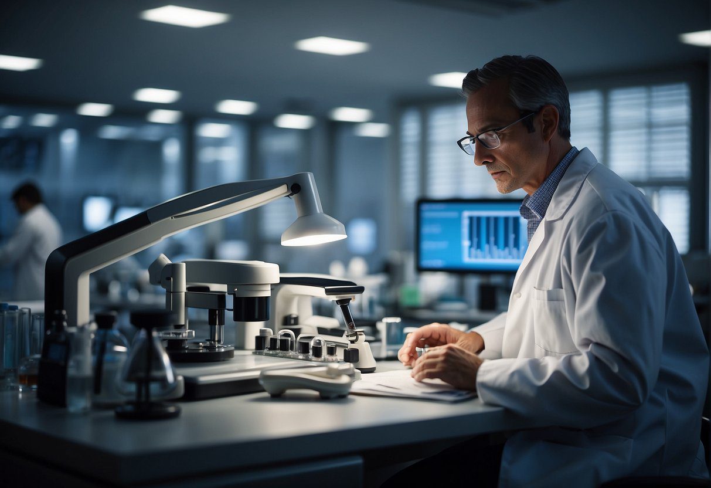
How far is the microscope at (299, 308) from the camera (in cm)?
199.9
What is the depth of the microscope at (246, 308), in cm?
180.2
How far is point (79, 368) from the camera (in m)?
1.392
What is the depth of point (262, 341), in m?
1.863
